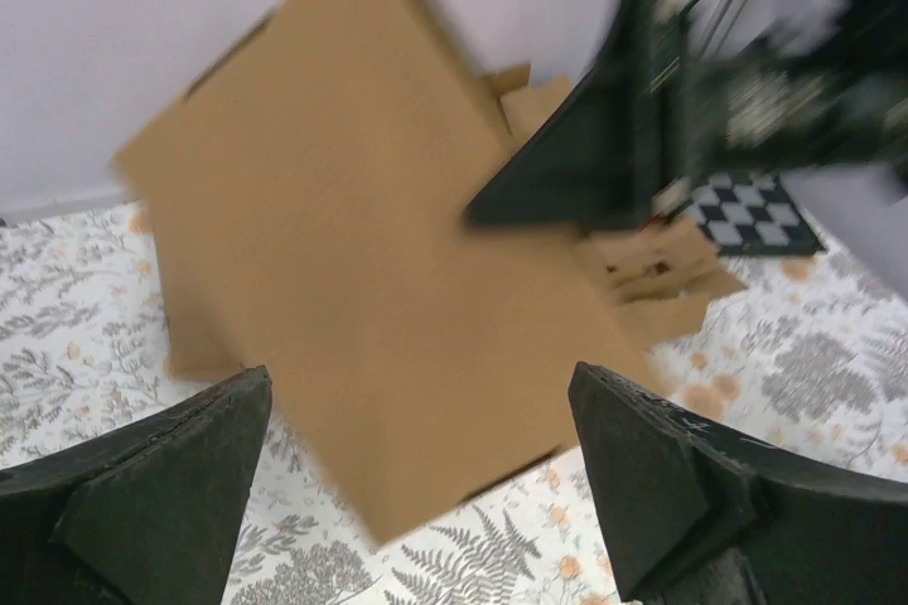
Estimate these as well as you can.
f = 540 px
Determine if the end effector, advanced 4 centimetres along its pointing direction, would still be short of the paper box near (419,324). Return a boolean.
true
